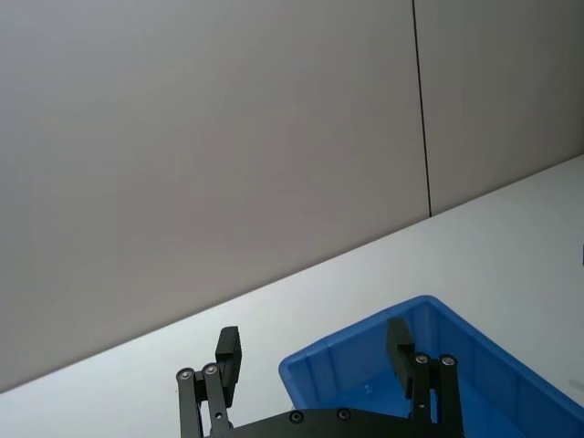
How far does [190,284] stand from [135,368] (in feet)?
0.430

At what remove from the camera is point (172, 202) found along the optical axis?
0.494m

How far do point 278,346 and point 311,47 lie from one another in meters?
0.406

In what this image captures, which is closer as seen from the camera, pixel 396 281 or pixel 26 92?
pixel 26 92

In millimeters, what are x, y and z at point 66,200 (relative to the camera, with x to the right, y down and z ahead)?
(-284, -17, 444)

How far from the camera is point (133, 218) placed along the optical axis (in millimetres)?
481

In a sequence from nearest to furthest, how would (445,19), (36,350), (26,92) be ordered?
(26,92)
(36,350)
(445,19)

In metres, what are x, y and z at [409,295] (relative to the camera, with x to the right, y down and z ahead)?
(0.158, 0.111, 0.490)

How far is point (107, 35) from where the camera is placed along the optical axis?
413mm

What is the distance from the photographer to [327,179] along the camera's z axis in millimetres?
572

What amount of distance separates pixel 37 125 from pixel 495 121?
2.353 feet

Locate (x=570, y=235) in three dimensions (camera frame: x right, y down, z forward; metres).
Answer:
(0.415, 0.033, 0.533)

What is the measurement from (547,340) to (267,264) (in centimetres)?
37.4

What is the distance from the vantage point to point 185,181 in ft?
1.615

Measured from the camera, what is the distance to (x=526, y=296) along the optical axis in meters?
0.445

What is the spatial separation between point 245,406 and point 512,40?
70.5 centimetres

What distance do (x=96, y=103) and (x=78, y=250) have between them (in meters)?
0.189

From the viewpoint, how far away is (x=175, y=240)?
511 mm

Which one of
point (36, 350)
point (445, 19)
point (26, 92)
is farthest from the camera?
point (445, 19)

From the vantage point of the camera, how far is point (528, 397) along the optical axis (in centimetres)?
27.4

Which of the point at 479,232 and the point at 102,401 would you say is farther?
the point at 479,232

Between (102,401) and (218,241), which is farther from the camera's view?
(218,241)

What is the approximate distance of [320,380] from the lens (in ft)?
1.130
